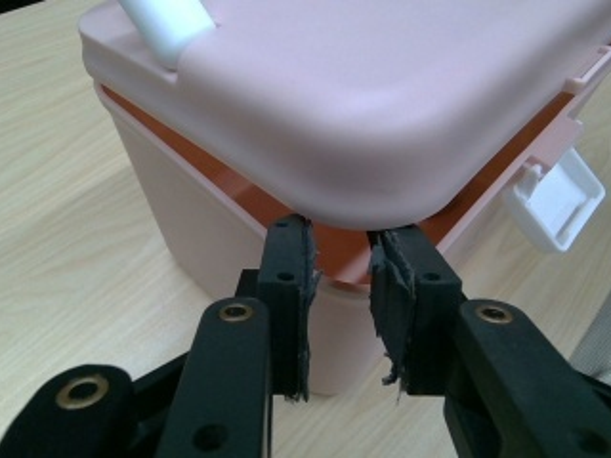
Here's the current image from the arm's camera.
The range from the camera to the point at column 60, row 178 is 0.303 m.
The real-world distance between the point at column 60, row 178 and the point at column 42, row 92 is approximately 0.115 m.
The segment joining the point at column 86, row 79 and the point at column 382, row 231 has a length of 0.382 m.
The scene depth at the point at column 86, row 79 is 0.377 m.
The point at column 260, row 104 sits 0.090 m from the camera.
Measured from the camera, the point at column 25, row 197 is 0.291 m away.
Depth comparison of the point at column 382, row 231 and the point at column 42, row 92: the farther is the point at column 42, row 92.
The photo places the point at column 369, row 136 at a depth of 0.083 m.
